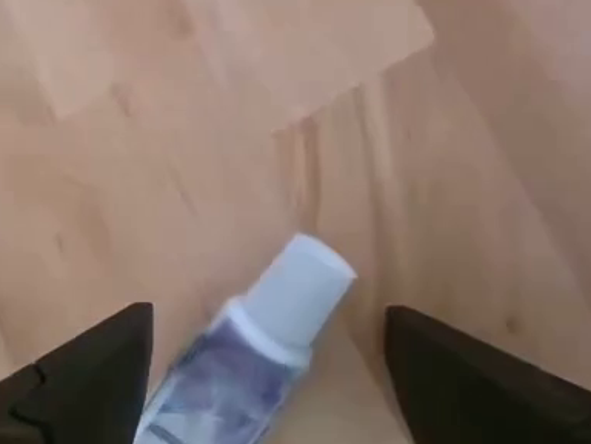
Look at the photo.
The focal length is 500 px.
What's the length of the vector from point 20,130 to the small white tube @ 236,359 (metres)? Answer in a sentence.

It's about 0.092 m.

What's the length of the vector from point 414,225 to point 177,88 (metres)? Answer in a sentence.

It's about 0.067 m.

What's the length of the vector from point 262,321 to point 76,94 (metres)? Answer in a sentence.

It's about 0.082 m.

What's the length of the vector from point 105,62 to point 531,292 (metres)? Answer in a sentence.

It's about 0.117 m.

What is the depth value of the small white tube @ 236,359 (metres)? Tell me briefly.

Maybe 0.104 m.

